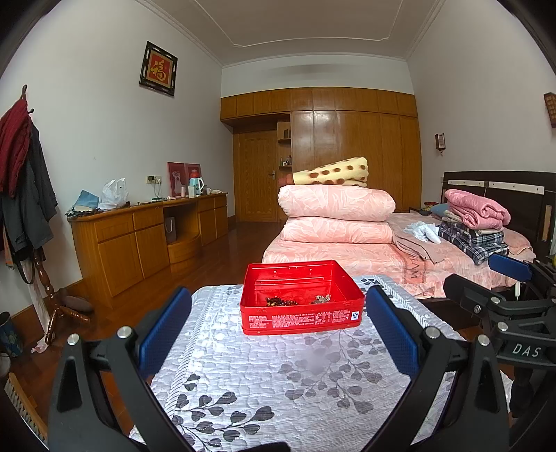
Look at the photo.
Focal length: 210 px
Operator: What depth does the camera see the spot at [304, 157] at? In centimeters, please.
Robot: 349.5 centimeters
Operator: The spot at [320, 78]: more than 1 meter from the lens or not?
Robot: yes
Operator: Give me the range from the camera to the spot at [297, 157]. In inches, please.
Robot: 138.5 inches
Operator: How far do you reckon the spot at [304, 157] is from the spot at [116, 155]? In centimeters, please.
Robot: 284.2 centimeters
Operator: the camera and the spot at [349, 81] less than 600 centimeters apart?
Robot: yes
